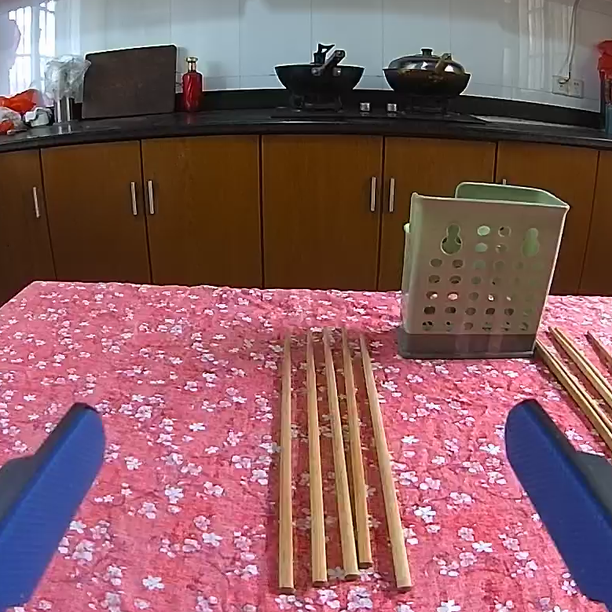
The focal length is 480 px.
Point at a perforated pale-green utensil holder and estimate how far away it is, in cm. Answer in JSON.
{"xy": [481, 248], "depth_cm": 37.5}
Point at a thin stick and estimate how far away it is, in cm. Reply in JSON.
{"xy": [368, 372], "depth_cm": 38.5}
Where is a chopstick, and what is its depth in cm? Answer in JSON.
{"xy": [608, 358], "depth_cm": 39.4}
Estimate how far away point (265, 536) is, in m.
0.234
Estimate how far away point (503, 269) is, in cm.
38.0
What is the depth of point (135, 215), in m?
1.513
